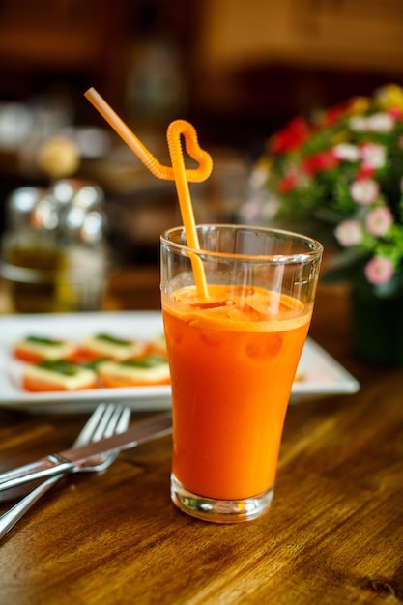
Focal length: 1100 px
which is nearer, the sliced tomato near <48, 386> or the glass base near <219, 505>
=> the glass base
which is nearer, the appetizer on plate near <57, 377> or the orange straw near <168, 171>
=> the orange straw
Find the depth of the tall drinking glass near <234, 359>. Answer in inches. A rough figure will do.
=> 22 inches
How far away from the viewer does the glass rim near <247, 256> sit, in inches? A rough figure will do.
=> 22 inches
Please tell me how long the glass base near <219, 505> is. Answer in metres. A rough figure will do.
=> 0.05 metres
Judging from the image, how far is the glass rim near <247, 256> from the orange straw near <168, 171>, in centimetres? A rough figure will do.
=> 6 centimetres
